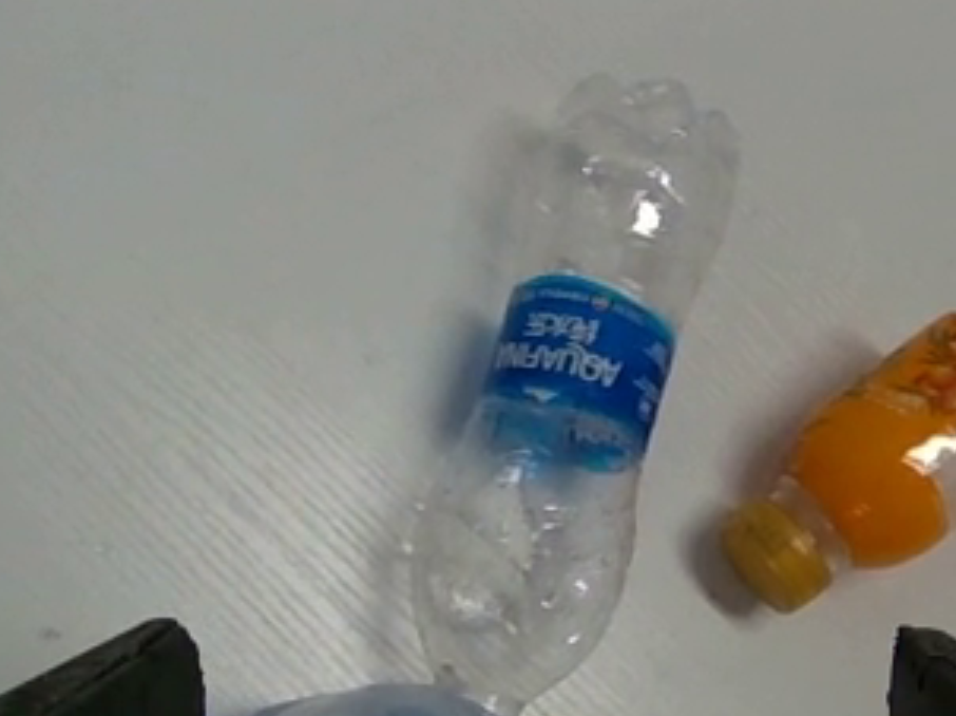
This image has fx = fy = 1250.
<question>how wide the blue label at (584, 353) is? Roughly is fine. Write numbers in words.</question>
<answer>Fifty-three millimetres.</answer>
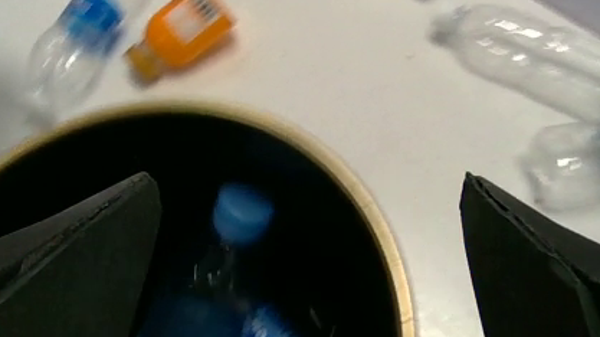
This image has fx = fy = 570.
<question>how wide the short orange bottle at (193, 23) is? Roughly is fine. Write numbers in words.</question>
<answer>Sixty-four millimetres.</answer>
